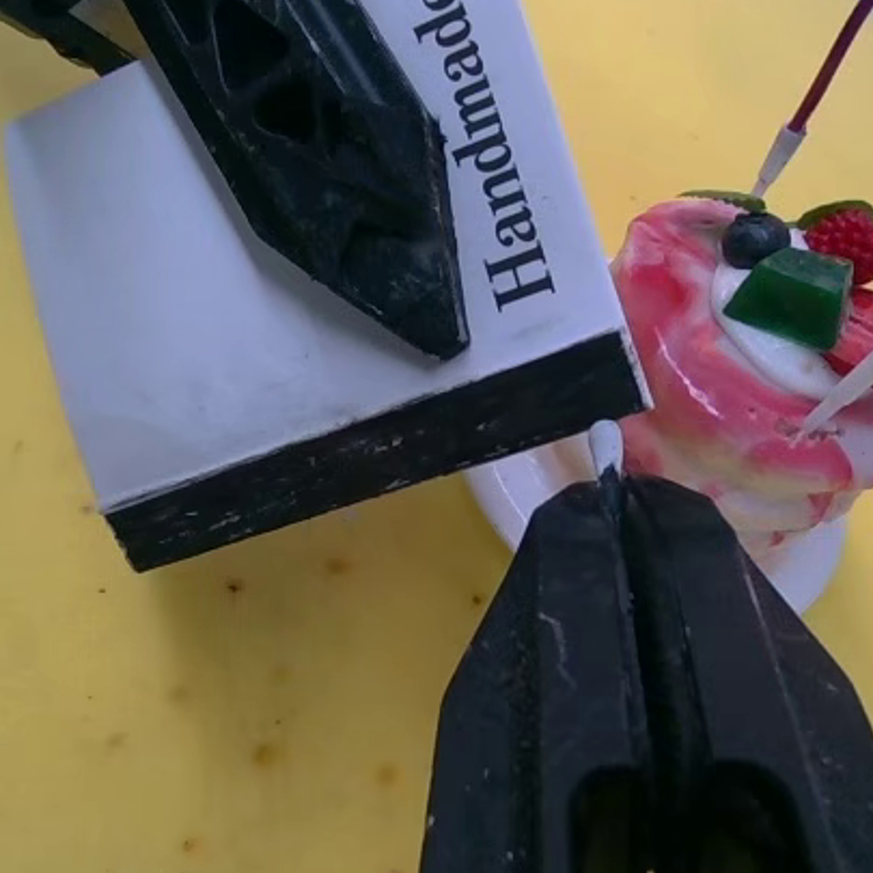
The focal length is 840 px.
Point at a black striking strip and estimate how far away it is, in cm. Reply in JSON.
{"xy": [483, 421], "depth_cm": 11.6}
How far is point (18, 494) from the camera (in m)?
0.175
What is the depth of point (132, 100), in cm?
12.6
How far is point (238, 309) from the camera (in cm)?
12.0
